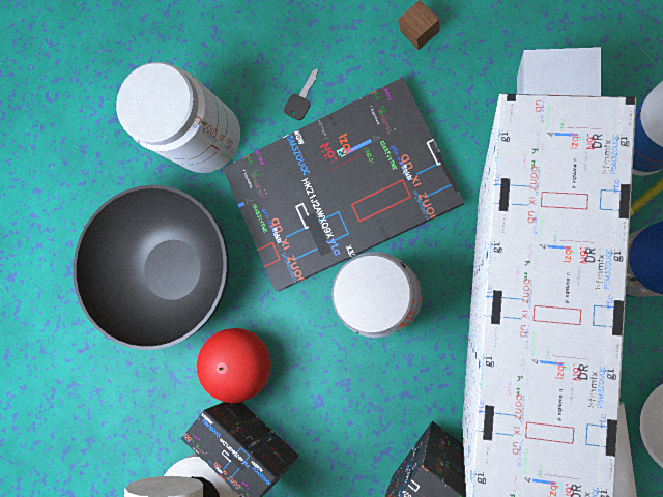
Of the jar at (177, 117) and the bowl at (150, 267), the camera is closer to the jar.
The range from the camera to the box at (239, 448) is fifty-two centimetres.
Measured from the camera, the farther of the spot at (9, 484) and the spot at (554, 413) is the spot at (9, 484).
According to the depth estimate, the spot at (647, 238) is forty-four centimetres from the camera.
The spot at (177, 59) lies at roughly sixty-four centimetres from the camera.
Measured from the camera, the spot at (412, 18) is fifty-eight centimetres away.
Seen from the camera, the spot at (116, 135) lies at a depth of sixty-five centimetres.
